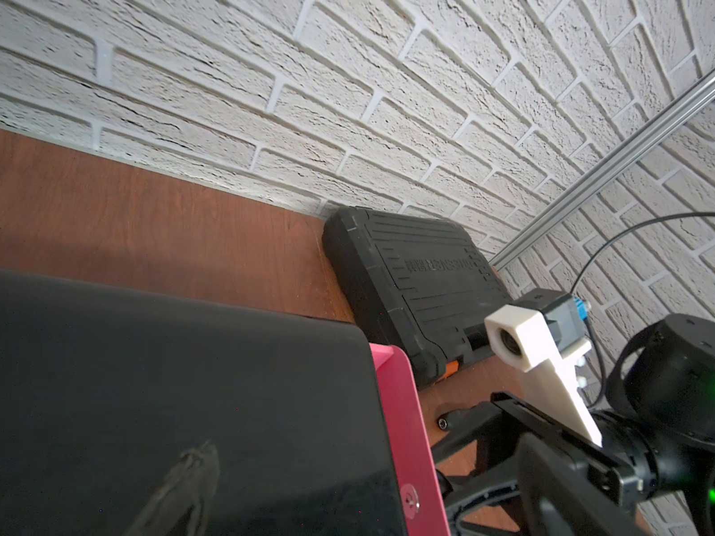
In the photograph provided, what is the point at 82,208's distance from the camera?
1.114 feet

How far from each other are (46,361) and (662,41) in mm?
811

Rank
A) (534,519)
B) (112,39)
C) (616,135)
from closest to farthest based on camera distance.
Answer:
1. (534,519)
2. (112,39)
3. (616,135)

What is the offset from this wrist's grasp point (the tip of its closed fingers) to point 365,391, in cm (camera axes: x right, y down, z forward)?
(0.1, 1.2, 7.4)

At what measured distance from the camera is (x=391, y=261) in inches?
17.51

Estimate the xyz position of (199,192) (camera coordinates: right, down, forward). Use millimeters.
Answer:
(-222, -99, 439)

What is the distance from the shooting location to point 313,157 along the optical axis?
0.493 meters

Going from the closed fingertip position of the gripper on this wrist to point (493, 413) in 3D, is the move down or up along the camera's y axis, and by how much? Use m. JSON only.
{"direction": "down", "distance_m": 0.044}

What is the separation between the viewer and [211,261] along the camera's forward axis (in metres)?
0.385

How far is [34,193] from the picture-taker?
0.322 m

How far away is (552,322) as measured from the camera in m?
0.181

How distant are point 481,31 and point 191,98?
0.391 meters

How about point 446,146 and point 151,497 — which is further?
point 446,146

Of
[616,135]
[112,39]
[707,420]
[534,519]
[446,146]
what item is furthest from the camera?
[616,135]

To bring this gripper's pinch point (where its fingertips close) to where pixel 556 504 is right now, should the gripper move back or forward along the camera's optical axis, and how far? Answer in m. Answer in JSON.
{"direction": "back", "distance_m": 0.023}

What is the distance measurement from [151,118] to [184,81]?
66 mm

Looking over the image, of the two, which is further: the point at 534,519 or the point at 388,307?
the point at 388,307

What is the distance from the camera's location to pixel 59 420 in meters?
0.097

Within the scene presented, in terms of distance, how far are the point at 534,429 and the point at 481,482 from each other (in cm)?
4.9

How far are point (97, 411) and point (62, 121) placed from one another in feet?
1.420

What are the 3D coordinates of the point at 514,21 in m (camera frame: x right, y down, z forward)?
(0.215, -0.314, 0.411)

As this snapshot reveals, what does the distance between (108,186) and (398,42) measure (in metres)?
0.394

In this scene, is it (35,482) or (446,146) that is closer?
(35,482)

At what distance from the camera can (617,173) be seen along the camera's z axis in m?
0.666

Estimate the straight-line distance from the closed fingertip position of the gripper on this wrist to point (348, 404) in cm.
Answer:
6.6

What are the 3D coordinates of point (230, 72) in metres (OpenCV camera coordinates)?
(-0.154, -0.223, 0.381)

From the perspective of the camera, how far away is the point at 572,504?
65 millimetres
